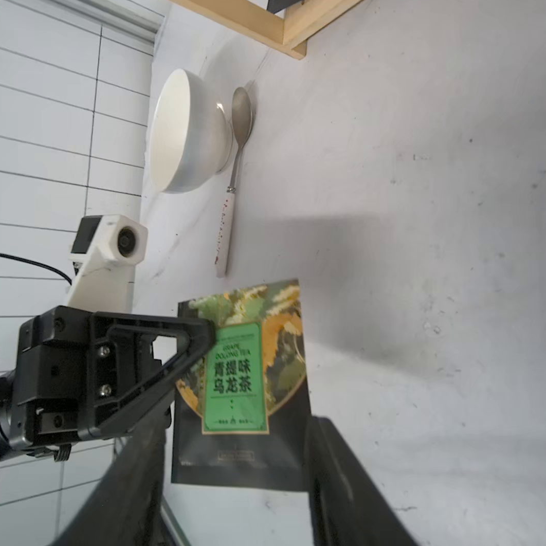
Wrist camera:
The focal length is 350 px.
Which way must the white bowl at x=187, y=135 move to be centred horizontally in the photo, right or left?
Right
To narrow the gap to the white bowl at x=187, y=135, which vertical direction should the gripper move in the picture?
Up
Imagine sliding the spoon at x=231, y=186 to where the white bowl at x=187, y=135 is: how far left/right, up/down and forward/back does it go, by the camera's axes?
4.0 centimeters to the left, 3.8 centimeters up, 4.0 centimeters back
